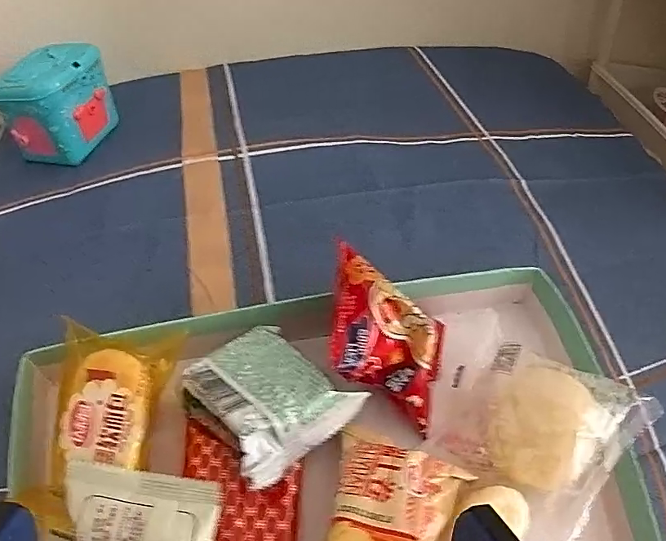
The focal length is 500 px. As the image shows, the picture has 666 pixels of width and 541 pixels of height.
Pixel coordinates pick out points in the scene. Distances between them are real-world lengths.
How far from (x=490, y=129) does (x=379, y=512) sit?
0.34 m

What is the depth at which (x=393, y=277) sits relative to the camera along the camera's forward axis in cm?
29.9

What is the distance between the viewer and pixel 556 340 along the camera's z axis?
0.862 feet

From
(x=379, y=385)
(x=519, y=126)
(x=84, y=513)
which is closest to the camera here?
(x=84, y=513)

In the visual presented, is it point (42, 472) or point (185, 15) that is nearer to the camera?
point (42, 472)

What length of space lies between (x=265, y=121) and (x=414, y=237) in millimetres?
165

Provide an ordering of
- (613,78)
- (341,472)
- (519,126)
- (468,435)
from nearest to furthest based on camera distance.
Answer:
(341,472) < (468,435) < (519,126) < (613,78)

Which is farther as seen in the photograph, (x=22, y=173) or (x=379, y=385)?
(x=22, y=173)

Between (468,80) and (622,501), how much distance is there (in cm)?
39.7

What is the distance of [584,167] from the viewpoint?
0.39 metres

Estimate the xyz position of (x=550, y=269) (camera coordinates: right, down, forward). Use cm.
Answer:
(14.4, -0.5, 31.2)

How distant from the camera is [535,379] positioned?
20.8 cm

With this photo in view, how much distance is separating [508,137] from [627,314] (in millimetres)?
182

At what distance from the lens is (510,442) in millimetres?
201

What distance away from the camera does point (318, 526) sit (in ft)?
0.66

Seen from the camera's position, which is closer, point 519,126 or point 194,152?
point 194,152

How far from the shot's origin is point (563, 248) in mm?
325

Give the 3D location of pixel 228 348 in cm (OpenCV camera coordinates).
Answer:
(-4.9, 3.6, 23.1)

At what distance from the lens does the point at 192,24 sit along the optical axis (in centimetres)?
43.3

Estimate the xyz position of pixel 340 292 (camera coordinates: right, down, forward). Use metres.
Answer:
(0.004, 0.010, 0.227)

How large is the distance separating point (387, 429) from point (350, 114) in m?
0.27

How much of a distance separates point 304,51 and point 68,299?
0.35 meters

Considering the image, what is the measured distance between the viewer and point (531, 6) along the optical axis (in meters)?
0.49
